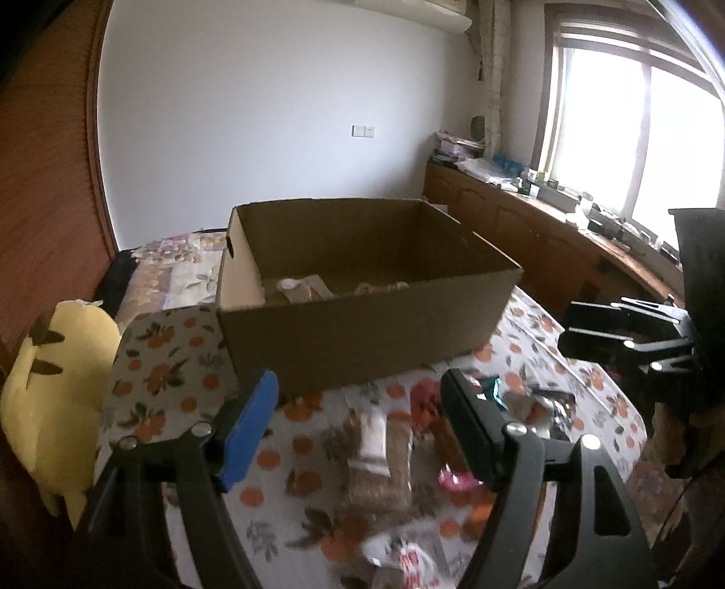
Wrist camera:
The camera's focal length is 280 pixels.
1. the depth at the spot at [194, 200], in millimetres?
Maybe 1618 mm.
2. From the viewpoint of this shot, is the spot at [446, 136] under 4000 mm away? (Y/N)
Y
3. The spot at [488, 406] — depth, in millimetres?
It's roughly 85 mm from the lens.
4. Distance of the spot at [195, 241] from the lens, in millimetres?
Around 1036 mm.
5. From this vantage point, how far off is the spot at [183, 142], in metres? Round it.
The camera is 1.34 m from the spot at [183, 142].
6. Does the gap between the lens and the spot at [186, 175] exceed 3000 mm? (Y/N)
N
